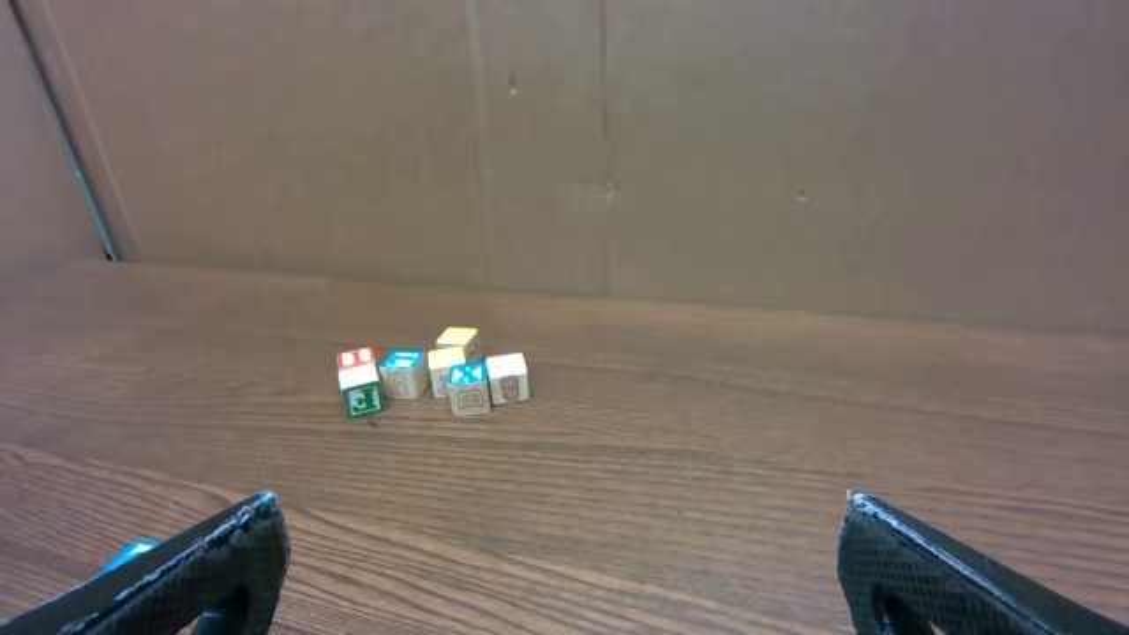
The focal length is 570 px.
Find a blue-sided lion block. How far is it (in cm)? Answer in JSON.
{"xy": [468, 380], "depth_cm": 44.9}
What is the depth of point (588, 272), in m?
0.66
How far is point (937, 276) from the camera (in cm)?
54.3
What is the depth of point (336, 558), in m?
0.33
